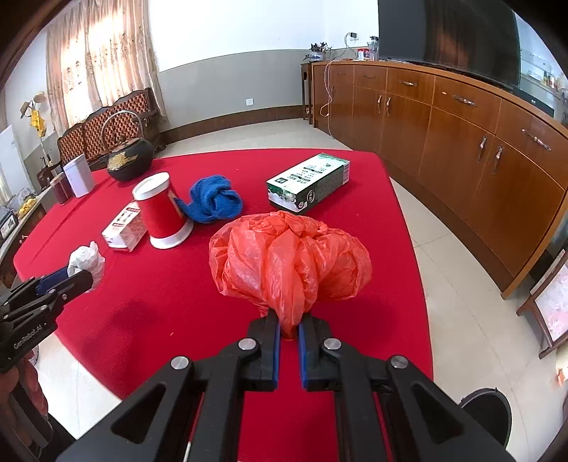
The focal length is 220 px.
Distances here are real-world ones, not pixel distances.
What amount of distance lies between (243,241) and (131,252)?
9.38 inches

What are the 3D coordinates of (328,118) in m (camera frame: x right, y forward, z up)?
(0.398, 1.786, 1.196)

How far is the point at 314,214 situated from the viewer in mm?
279

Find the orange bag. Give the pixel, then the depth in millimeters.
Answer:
(291,256), 108 millimeters

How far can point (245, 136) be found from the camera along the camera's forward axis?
6.813 feet

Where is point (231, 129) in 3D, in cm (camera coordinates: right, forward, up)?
(-68.7, 237.6, 144.0)

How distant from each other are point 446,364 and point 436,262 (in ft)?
1.46

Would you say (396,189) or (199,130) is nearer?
(396,189)

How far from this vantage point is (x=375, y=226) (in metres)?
0.26

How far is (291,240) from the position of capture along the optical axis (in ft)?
0.38

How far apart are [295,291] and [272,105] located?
284.5 cm

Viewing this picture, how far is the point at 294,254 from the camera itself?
0.11m

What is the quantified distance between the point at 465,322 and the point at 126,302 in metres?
0.94

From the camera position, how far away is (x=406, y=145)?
1028 millimetres

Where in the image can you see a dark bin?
(486, 412)

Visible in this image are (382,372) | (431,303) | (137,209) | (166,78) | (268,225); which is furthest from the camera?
(166,78)

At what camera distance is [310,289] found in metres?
0.10

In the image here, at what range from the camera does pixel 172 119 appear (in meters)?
2.08

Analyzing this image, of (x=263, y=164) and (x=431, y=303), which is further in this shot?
(x=431, y=303)
